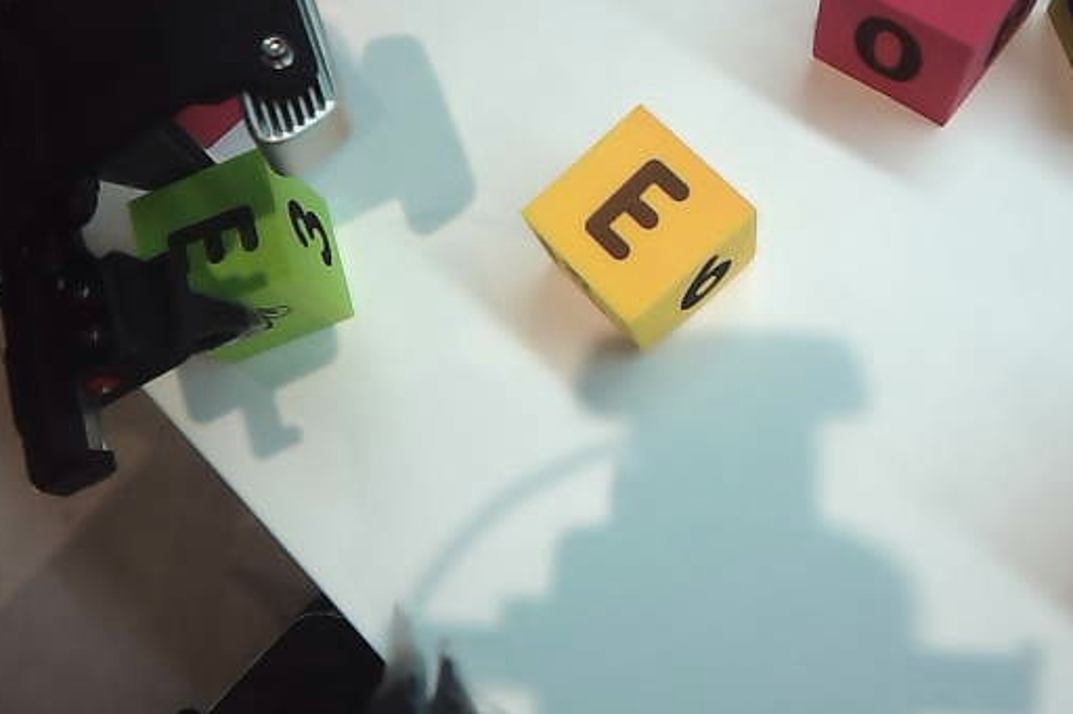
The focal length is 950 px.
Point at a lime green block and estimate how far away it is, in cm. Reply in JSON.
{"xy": [250, 229], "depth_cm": 30.9}
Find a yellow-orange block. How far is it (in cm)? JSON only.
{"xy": [642, 220], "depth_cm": 28.0}
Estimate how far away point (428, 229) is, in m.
0.351
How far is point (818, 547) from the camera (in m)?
0.293
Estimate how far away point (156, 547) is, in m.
1.183
